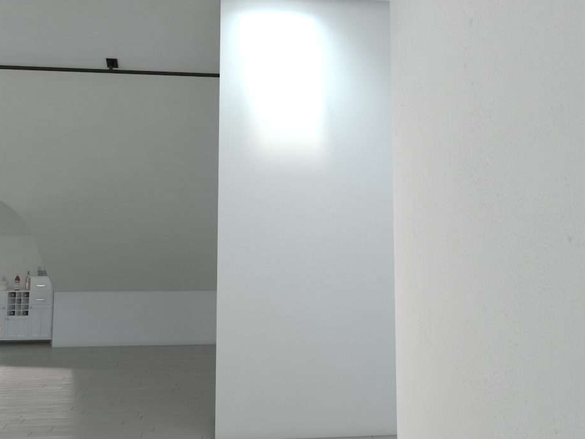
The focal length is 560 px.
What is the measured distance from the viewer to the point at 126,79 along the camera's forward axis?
20.7 feet

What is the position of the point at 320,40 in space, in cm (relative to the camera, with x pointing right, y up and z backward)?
(25, 160, -498)

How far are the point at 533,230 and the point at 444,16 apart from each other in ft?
2.46

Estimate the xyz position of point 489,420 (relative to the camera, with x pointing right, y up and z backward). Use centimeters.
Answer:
(46, -47, -132)

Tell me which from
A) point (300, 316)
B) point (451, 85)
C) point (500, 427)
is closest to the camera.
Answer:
point (500, 427)

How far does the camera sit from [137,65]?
618 cm

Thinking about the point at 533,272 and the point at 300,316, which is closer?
the point at 533,272

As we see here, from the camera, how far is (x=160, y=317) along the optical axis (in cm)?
960

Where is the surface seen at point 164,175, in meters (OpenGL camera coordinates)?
(-1.72, 0.59, -7.53)

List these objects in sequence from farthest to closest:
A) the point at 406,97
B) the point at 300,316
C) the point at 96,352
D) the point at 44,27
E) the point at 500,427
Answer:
the point at 96,352 → the point at 44,27 → the point at 300,316 → the point at 406,97 → the point at 500,427

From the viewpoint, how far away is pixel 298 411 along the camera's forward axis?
15.6 ft

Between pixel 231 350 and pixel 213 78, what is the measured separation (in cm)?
321

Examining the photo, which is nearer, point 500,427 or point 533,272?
point 533,272

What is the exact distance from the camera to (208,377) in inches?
279

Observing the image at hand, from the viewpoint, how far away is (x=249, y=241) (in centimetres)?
479

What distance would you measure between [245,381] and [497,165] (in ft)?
12.6

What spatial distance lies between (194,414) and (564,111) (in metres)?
5.07

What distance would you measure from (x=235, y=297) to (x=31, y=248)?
6.81 metres

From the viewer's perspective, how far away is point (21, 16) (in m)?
5.63

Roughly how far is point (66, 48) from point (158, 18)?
1.08 meters

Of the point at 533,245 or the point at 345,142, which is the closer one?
the point at 533,245

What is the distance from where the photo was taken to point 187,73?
20.1 feet

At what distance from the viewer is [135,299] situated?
9573mm
